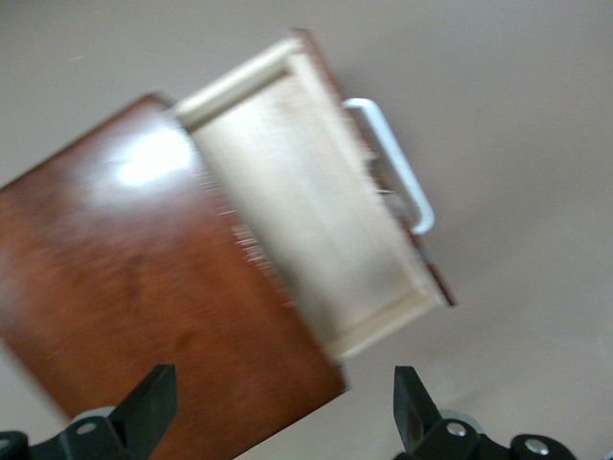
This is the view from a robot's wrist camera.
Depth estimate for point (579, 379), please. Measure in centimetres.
62.9
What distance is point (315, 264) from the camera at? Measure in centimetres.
45.5
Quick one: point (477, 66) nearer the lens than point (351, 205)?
no
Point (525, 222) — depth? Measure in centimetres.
57.9
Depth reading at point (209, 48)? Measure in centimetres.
51.2
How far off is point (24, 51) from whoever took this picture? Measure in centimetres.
49.9
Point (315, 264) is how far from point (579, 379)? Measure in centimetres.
53.0
